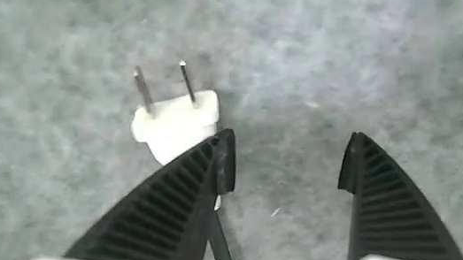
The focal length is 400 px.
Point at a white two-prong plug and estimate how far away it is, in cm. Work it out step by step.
Position in the image: (171, 126)
Edges: (134, 117), (218, 108)
Size in pixels = √((218 - 134)² + (117 - 108)²) = 84 px
Real size ≈ 2.5 cm
Distance = focal length · real size / size in pixels = 400 · 2.5 / 84 = 11.9 cm
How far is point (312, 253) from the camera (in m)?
0.144
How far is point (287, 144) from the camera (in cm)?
12.8
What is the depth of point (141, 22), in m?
0.112
